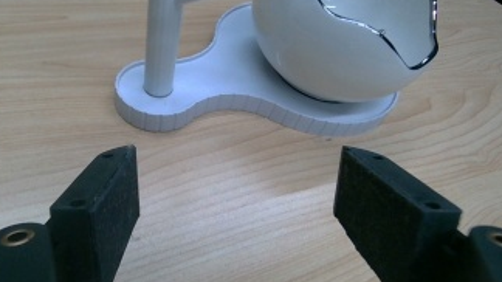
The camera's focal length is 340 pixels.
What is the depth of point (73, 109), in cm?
22.5
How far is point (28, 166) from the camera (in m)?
0.19
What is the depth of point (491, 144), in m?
0.29
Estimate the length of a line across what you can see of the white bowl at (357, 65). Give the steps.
Physical size: about 13.2 cm
Opposite edges: (256, 33), (434, 33)
Size in pixels = 434 - 256 = 178 px
